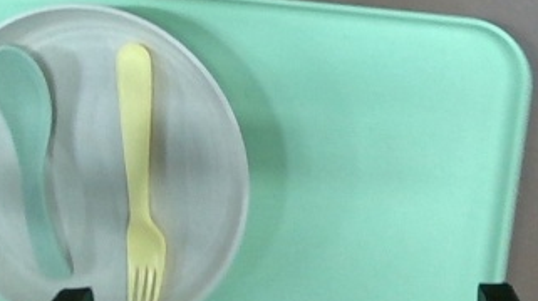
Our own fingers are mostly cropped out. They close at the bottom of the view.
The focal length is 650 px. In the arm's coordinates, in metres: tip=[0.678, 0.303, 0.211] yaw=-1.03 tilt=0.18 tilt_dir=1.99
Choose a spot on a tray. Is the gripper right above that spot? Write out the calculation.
Tray: pixel (384, 117)
Going straight down, the gripper lands at: (373, 131)
Error right in the image ≈ 0.006 m
Error up in the image ≈ 0.008 m
Image right, in the arm's axes = (cos(yaw), sin(yaw)) = (cos(-1.03), sin(-1.03)) = (0.515, -0.857)
Image up, in the arm's axes = (-sin(yaw), cos(yaw)) = (0.857, 0.515)
Move = error right × image right + error up × image up = 0.006 × (0.515, -0.857) + 0.008 × (0.857, 0.515) = (0.010, -0.001) m
Goal = tip + move = (0.678, 0.303) + (0.010, -0.001) = (0.688, 0.302) m
Length of the move = √(0.010² + (-0.001)²) = 0.010 m
Lined up (within 0.02 m)? 0.010 < 0.02, so yes
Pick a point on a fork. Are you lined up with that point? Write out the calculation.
Fork: pixel (146, 243)
Going straight down, the gripper lands at: (373, 131)
Error right in the image ≈ -0.137 m
Error up in the image ≈ -0.071 m
Image right, in the arm's axes = (cos(yaw), sin(yaw)) = (cos(-1.03), sin(-1.03)) = (0.515, -0.857)
Image up, in the arm's axes = (-sin(yaw), cos(yaw)) = (0.857, 0.515)
Move = error right × image right + error up × image up = -0.137 × (0.515, -0.857) + (-0.071) × (0.857, 0.515) = (-0.131, 0.081) m
Goal = tip + move = (0.678, 0.303) + (-0.131, 0.081) = (0.547, 0.384) m
Length of the move = √((-0.131)² + 0.081²) = 0.154 m
Lined up (within 0.02 m)? 0.154 ≥ 0.02, so no
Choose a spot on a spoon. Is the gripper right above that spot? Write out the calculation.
Spoon: pixel (19, 91)
Going straight down, the gripper lands at: (373, 131)
Error right in the image ≈ -0.206 m
Error up in the image ≈ 0.024 m
Image right, in the arm's axes = (cos(yaw), sin(yaw)) = (cos(-1.03), sin(-1.03)) = (0.515, -0.857)
Image up, in the arm's axes = (-sin(yaw), cos(yaw)) = (0.857, 0.515)
Move = error right × image right + error up × image up = -0.206 × (0.515, -0.857) + 0.024 × (0.857, 0.515) = (-0.086, 0.189) m
Goal = tip + move = (0.678, 0.303) + (-0.086, 0.189) = (0.592, 0.492) m
Length of the move = √((-0.086)² + 0.189²) = 0.208 m
Lined up (within 0.02 m)? 0.208 ≥ 0.02, so no
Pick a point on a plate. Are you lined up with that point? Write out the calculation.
Plate: pixel (76, 40)
Going straight down, the gripper lands at: (373, 131)
Error right in the image ≈ -0.175 m
Error up in the image ≈ 0.053 m
Image right, in the arm's axes = (cos(yaw), sin(yaw)) = (cos(-1.03), sin(-1.03)) = (0.515, -0.857)
Image up, in the arm's axes = (-sin(yaw), cos(yaw)) = (0.857, 0.515)
Move = error right × image right + error up × image up = -0.175 × (0.515, -0.857) + 0.053 × (0.857, 0.515) = (-0.045, 0.177) m
Goal = tip + move = (0.678, 0.303) + (-0.045, 0.177) = (0.633, 0.480) m
Length of the move = √((-0.045)² + 0.177²) = 0.183 m
Lined up (within 0.02 m)? 0.183 ≥ 0.02, so no
